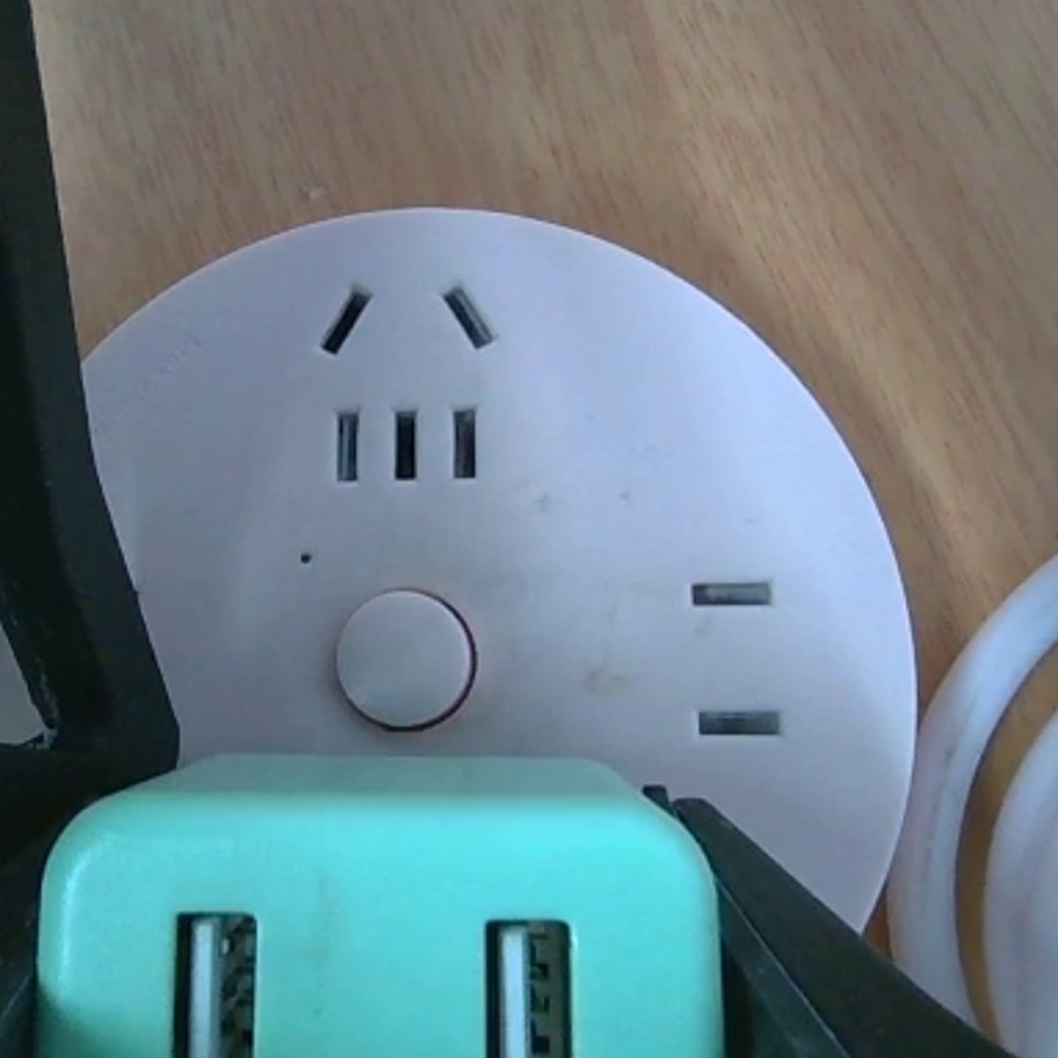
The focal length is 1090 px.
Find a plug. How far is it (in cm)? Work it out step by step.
Pixel: (363, 948)
Edges: (40, 948), (716, 948)
Apparent size = 716 - 40 = 676 px
True size ≈ 3.9 cm
Distance = focal length · true size / apparent size = 1090 · 3.9 / 676 = 6.3 cm
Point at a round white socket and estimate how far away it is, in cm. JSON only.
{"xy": [459, 484], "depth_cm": 11.5}
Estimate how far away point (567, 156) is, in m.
0.15
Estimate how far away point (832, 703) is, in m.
0.10
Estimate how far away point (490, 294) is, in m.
0.12
